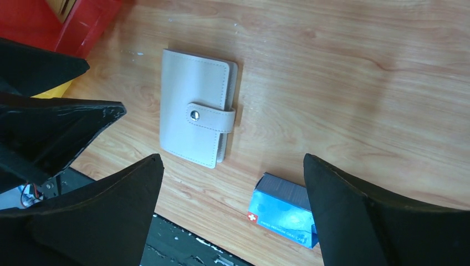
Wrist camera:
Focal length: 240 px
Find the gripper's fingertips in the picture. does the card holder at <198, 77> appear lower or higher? Higher
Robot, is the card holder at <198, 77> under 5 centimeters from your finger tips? Nope
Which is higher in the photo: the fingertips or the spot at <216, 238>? The fingertips
